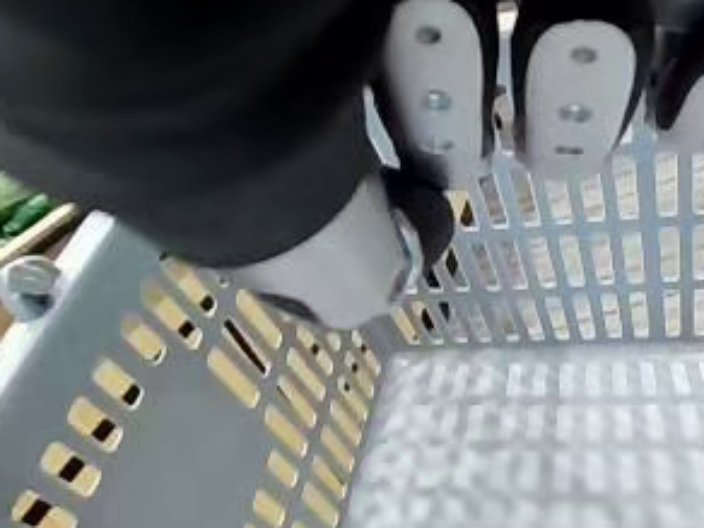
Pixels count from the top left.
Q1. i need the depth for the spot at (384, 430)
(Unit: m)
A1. Approx. 0.382 m.

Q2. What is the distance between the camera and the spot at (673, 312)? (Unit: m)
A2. Approx. 0.338 m.

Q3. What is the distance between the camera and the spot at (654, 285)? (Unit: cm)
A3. Approx. 32.9 cm.

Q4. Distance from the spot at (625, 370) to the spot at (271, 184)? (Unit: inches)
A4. Approx. 12.6 in.

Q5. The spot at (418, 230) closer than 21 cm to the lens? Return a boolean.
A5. True

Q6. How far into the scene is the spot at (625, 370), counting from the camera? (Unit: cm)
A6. Approx. 35.4 cm.

